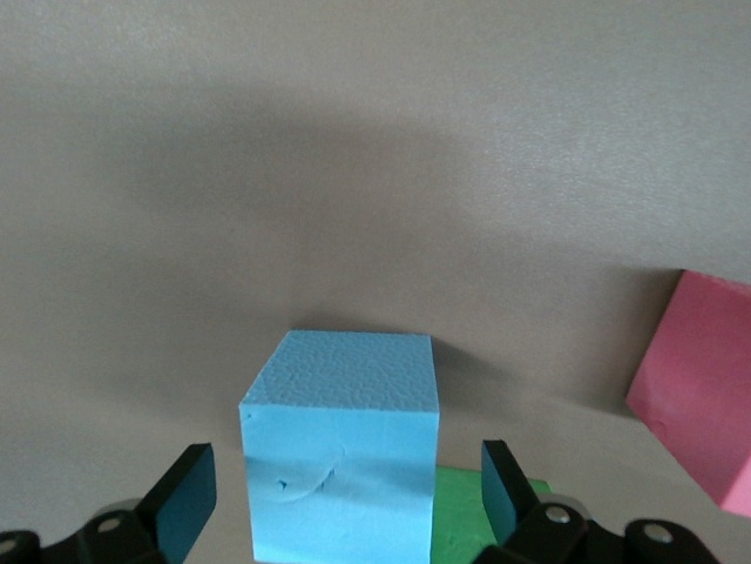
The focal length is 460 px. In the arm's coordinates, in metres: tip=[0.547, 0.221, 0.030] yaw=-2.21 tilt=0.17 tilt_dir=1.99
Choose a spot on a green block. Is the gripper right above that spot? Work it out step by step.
Green block: pixel (469, 511)
Going straight down, the gripper lands at: (348, 449)
Gap right in the picture ≈ 0.047 m
Gap up in the picture ≈ -0.037 m
Picture right, in the arm's axes = (cos(yaw), sin(yaw)) = (cos(-2.21), sin(-2.21)) = (-0.597, -0.803)
Picture up, in the arm's axes = (-sin(yaw), cos(yaw)) = (0.803, -0.597)
Move = gap right × picture right + gap up × picture up = 0.047 × (-0.597, -0.803) + (-0.037) × (0.803, -0.597) = (-0.058, -0.016) m
Goal = tip + move = (0.547, 0.221) + (-0.058, -0.016) = (0.489, 0.205) m
Distance to move = √((-0.058)² + (-0.016)²) = 0.060 m
Lined up (within 0.02 m)? 0.060 ≥ 0.02, so no
